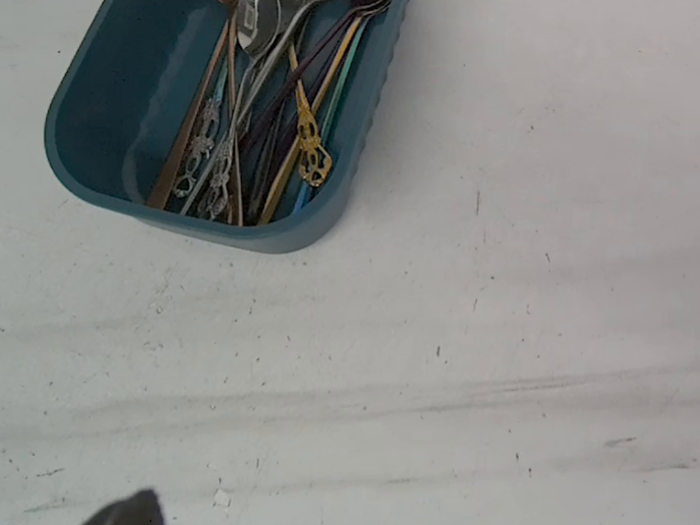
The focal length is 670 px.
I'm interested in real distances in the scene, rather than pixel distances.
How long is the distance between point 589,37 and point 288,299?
25.1 centimetres

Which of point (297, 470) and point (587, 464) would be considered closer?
point (587, 464)

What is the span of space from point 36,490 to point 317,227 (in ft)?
0.610

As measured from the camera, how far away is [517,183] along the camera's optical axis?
0.402 meters

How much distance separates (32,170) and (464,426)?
0.985ft

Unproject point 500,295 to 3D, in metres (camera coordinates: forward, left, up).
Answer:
(0.386, -0.088, -0.017)

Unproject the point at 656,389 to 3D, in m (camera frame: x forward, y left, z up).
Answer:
(0.357, -0.169, -0.065)

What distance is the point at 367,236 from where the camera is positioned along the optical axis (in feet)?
1.342

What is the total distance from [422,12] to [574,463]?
11.17 inches

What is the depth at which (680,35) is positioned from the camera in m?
0.412

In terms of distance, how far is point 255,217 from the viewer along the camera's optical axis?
16.44 inches

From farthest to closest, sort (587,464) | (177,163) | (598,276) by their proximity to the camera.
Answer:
(177,163)
(598,276)
(587,464)

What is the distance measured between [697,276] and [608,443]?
104mm

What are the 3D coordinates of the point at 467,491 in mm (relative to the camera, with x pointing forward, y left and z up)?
(362, -64, -108)

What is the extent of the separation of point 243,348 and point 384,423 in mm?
88

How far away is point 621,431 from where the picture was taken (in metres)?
0.355

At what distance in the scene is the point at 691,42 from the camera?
409 mm

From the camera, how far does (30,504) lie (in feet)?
1.310

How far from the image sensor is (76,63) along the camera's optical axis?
39.3cm

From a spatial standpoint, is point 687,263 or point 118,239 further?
point 118,239

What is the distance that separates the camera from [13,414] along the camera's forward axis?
414mm

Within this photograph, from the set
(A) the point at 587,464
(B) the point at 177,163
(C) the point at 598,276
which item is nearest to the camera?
(A) the point at 587,464
